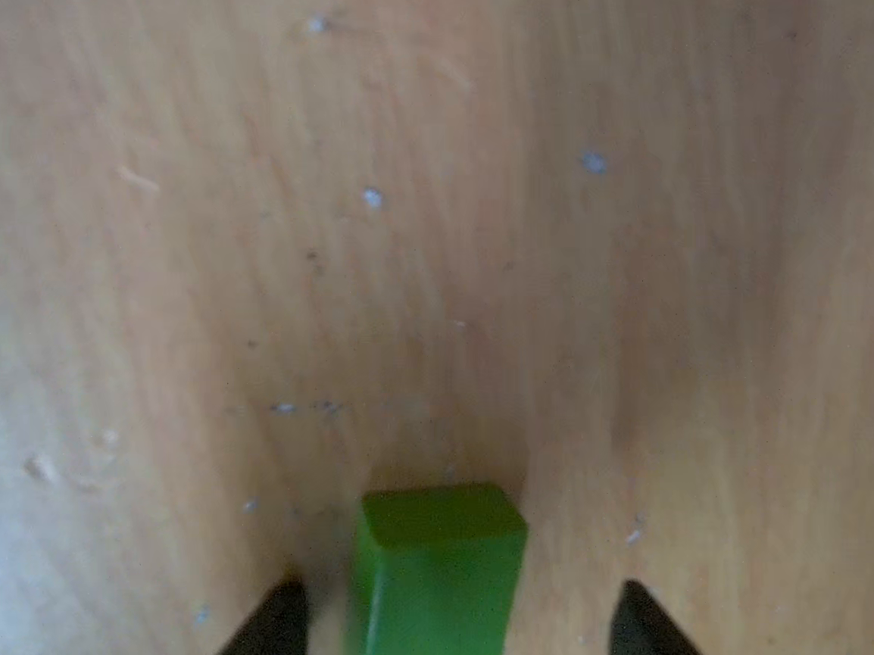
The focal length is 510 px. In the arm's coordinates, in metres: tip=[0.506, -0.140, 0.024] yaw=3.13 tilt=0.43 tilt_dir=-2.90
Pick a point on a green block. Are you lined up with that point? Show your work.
Green block: at (430, 653)
Spot straight below the gripper: (446, 607)
Error right in the picture ≈ -0.006 m
Error up in the picture ≈ -0.001 m
Picture right, in the arm's axes = (cos(yaw), sin(yaw)) = (cos(3.13), sin(3.13)) = (-1.000, 0.012)
Picture up, in the arm's axes = (-sin(yaw), cos(yaw)) = (-0.012, -1.000)
Move = error right × picture right + error up × picture up = -0.006 × (-1.000, 0.012) + (-0.001) × (-0.012, -1.000) = (0.006, 0.001) m
Goal = tip + move = (0.506, -0.140) + (0.006, 0.001) = (0.512, -0.139) m
Distance to move = √(0.006² + 0.001²) = 0.006 m
Lined up (within 0.02 m)? 0.006 < 0.02, so yes
